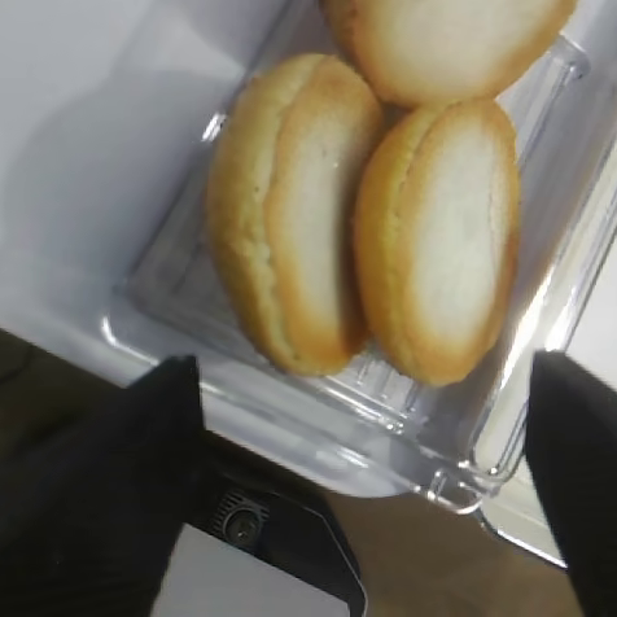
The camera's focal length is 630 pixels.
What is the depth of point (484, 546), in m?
1.193
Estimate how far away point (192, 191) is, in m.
0.222
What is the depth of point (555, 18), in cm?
23.2
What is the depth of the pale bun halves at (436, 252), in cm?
19.2
